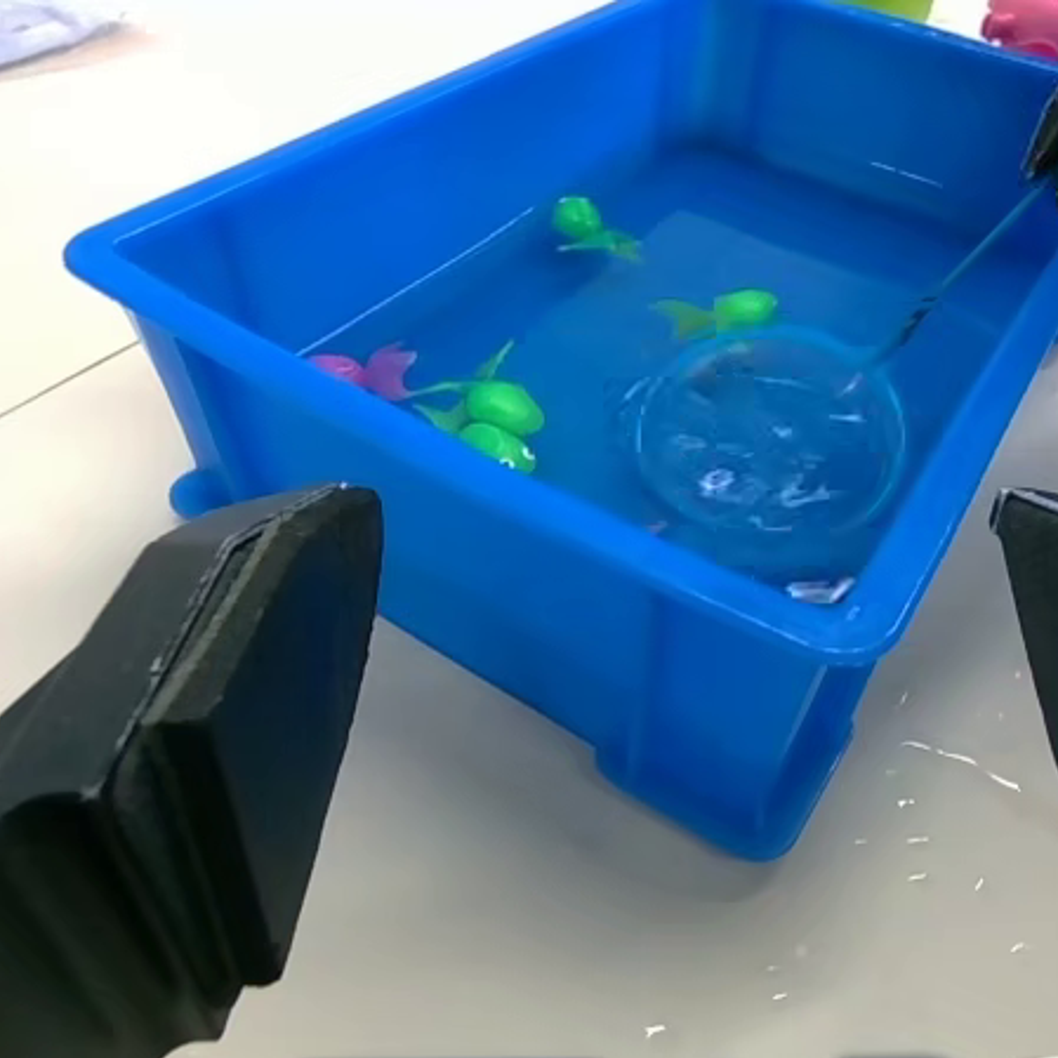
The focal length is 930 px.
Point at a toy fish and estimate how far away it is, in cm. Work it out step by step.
Pixel: (743, 307)
Opposite edges: (672, 320), (777, 306)
Apparent size = sqrt((777 - 672)^2 + (320 - 306)^2) = 106 px
Physical size ≈ 3.7 cm
Depth = focal length * physical size / apparent size = 930 * 3.7 / 106 = 32.5 cm
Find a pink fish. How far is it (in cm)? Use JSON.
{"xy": [387, 366], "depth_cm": 26.6}
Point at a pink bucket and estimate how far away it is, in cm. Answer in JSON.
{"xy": [1056, 36], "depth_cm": 35.3}
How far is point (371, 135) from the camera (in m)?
0.248
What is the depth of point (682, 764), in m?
0.198
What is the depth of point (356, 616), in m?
0.087
